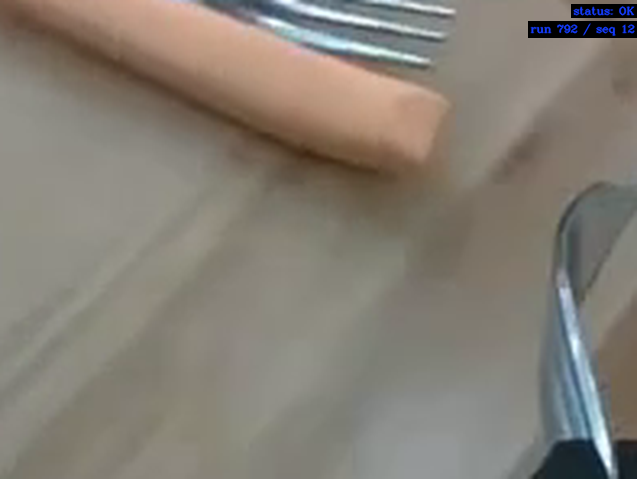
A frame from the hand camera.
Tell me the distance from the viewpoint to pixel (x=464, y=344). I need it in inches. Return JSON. {"value_in": 8.4}
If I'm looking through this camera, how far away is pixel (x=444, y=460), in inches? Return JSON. {"value_in": 8.0}
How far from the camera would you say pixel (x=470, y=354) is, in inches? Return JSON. {"value_in": 8.4}
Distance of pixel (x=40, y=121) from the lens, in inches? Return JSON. {"value_in": 8.2}
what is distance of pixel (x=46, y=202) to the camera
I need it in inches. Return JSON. {"value_in": 8.0}
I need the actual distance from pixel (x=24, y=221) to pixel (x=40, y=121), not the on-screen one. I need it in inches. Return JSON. {"value_in": 0.8}
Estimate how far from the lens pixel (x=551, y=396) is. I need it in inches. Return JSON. {"value_in": 8.3}
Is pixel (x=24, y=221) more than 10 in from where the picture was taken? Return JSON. {"value": false}
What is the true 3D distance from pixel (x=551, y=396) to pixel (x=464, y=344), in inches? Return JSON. {"value_in": 0.8}
